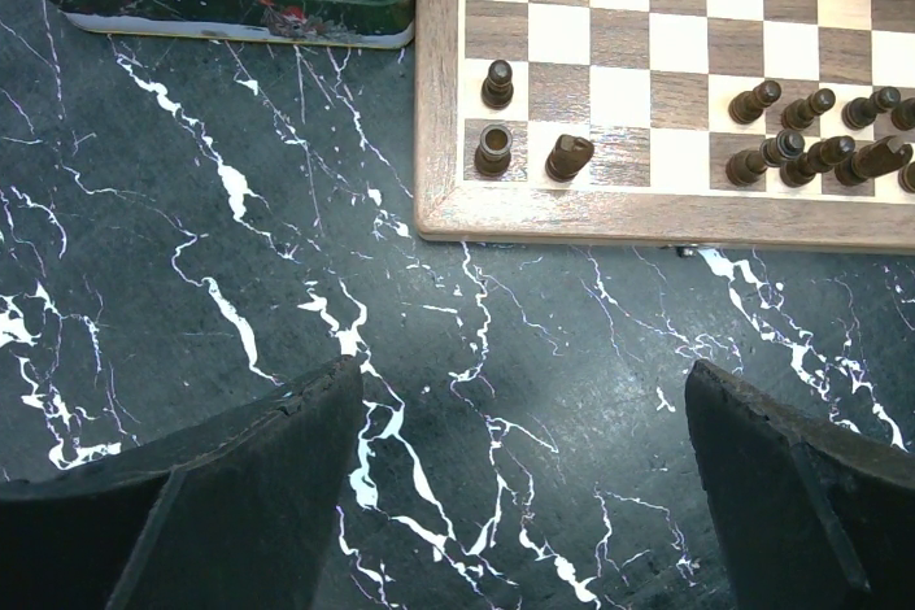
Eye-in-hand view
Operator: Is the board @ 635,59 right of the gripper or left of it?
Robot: right
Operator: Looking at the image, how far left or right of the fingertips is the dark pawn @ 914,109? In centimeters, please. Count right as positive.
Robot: +19.7
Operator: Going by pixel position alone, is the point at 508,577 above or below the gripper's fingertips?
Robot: below
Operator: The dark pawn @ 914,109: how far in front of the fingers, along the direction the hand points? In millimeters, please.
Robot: 174
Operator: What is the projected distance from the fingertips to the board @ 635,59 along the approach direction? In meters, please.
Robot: 0.190
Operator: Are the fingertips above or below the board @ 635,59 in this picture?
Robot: below
